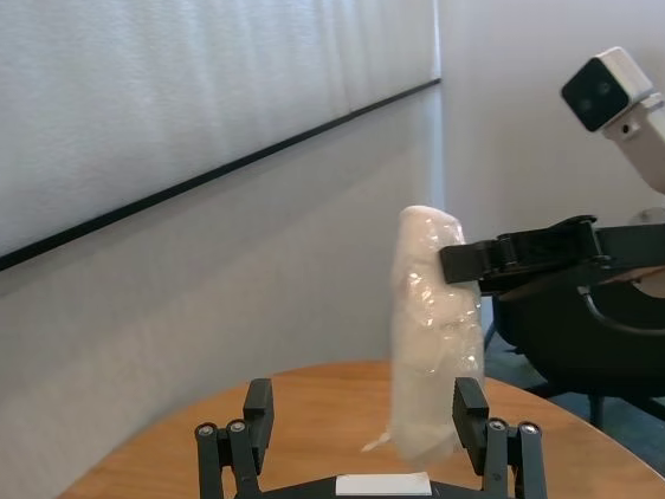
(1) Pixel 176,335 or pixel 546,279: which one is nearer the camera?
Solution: Pixel 546,279
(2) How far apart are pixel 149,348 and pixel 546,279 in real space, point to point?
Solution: 0.452 m
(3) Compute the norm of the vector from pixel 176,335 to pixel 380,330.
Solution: 0.553 m
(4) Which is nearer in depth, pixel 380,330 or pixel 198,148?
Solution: Pixel 198,148
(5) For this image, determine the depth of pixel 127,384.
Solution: 0.518 m
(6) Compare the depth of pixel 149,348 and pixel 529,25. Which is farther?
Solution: Pixel 529,25
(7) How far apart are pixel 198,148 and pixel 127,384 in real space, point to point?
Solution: 0.284 m
